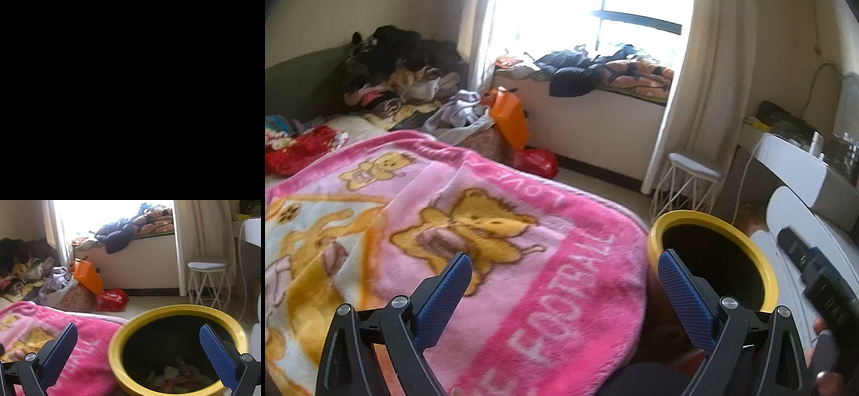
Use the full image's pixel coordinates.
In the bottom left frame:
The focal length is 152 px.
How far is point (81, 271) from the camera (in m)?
1.52
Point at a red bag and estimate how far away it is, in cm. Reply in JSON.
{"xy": [113, 299], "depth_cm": 154.8}
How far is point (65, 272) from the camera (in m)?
1.55
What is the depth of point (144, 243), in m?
1.49
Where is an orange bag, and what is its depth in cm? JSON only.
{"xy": [88, 273], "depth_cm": 155.6}
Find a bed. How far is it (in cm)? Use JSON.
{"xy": [82, 352], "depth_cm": 30.8}
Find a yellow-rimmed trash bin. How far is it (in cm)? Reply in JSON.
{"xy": [115, 371], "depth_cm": 21.3}
